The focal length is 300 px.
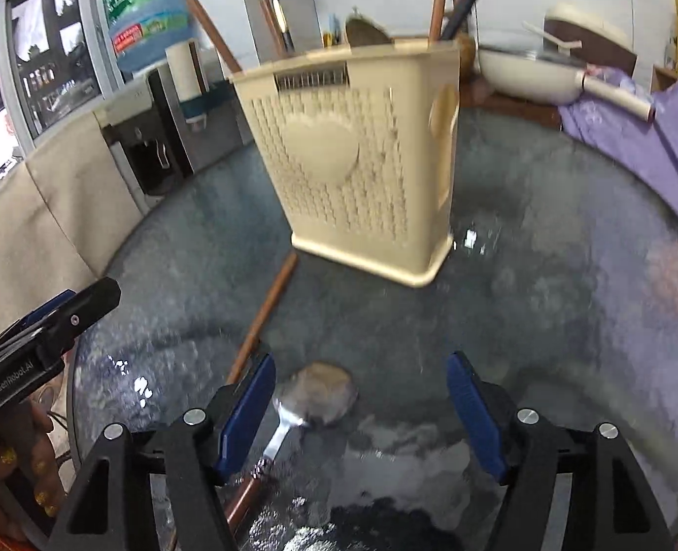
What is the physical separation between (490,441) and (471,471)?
3.40 inches

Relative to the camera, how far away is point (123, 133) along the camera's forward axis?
2.439 feet

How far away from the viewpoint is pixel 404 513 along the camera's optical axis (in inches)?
4.58

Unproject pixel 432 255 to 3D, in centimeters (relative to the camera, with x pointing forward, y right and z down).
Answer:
(21.0, 6.7, -1.5)

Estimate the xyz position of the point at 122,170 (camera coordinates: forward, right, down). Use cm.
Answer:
(84.9, -79.5, -37.8)

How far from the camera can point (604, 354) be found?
0.464 ft

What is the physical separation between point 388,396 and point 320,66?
18.7 centimetres

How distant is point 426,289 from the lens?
215mm

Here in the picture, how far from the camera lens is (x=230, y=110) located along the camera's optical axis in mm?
875

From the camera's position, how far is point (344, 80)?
13.1 centimetres

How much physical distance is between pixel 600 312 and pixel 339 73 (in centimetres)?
23.7

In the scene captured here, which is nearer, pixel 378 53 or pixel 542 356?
pixel 378 53

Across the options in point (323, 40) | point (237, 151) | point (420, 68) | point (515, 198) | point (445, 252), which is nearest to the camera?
point (420, 68)

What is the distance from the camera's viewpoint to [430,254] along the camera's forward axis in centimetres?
20.4

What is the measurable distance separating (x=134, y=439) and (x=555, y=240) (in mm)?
311

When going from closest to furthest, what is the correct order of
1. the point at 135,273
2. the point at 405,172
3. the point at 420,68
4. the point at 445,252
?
1. the point at 420,68
2. the point at 405,172
3. the point at 445,252
4. the point at 135,273

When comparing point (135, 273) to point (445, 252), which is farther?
point (135, 273)

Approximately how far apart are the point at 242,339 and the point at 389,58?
0.667ft

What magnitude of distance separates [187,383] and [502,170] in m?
0.395

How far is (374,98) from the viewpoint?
131mm

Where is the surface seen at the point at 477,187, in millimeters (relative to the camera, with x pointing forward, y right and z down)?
(297, 150, -97)

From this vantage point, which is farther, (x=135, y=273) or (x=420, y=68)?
(x=135, y=273)

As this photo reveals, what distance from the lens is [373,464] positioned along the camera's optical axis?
139 millimetres
